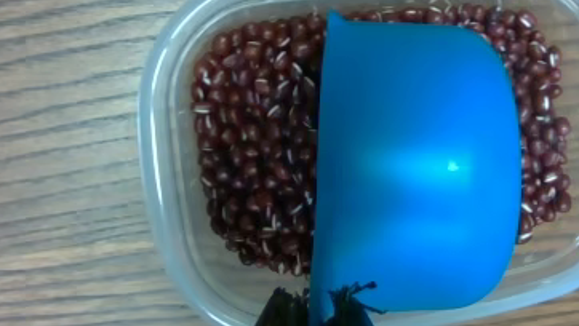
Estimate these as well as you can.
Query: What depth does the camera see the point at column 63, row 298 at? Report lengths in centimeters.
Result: About 22.8 centimeters.
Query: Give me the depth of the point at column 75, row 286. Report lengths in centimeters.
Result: About 22.8 centimeters.
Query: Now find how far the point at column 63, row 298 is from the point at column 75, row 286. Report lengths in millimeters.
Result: About 7 millimeters.
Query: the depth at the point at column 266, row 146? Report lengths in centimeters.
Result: About 17.3 centimeters.
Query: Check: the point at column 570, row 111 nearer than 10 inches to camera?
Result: Yep.
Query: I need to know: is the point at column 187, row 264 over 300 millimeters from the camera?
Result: Nope.
